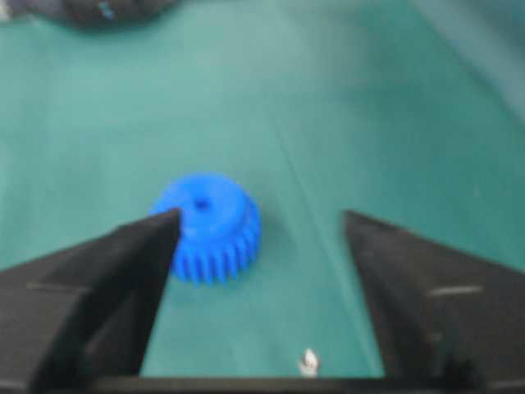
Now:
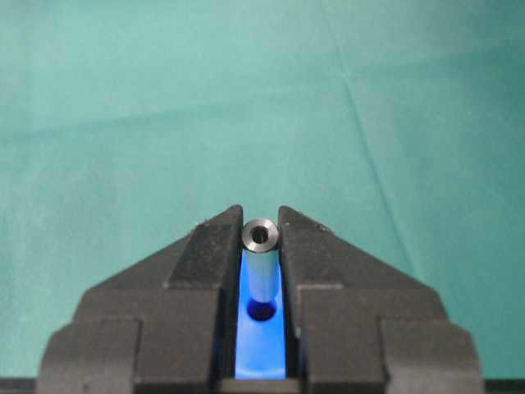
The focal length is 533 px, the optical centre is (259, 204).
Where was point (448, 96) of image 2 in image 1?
[336, 114]
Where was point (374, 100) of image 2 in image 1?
[286, 116]
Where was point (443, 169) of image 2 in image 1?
[329, 154]
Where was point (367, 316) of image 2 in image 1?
on the gripper
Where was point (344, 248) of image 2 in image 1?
on the gripper
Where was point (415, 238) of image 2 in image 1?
[308, 192]
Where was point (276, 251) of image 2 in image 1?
moved
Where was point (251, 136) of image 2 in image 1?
[200, 135]
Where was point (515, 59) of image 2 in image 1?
[382, 95]
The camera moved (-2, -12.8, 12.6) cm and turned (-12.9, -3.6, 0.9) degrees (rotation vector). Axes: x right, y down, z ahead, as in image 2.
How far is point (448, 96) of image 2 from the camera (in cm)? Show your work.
Same point in image 1: (336, 114)
Lens distortion: small
Without the rotation = (336, 114) rotated by (12.9, 3.6, -0.9) degrees = (375, -20)
Disparity in y = -20 - 96 = -116 px
Pixels from centre = -20 - 204 = -224 px
Depth = (focal length * move down - pixels from centre * move ahead) / disparity = (533 * (-12.8) - (-224) * 12.6) / (-116) = (-6822.4 - (-2822.4)) / (-116) = -4000 / (-116) = 34.5 cm
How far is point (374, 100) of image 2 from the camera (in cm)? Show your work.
Same point in image 1: (286, 116)
Lens distortion: small
Without the rotation = (286, 116) rotated by (12.9, 3.6, -0.9) degrees = (320, -16)
Disparity in y = -16 - 100 = -116 px
Pixels from centre = -16 - 204 = -220 px
Depth = (focal length * move down - pixels from centre * move ahead) / disparity = (533 * (-12.8) - (-220) * 12.6) / (-116) = (-6822.4 - (-2772)) / (-116) = -4050.4 / (-116) = 34.9 cm
